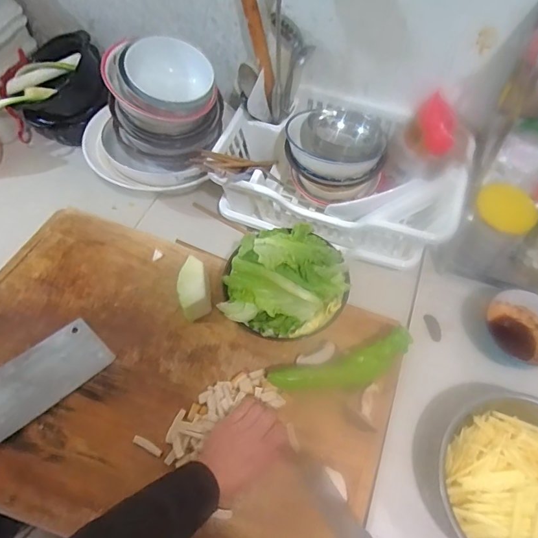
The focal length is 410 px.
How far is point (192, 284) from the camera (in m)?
0.663
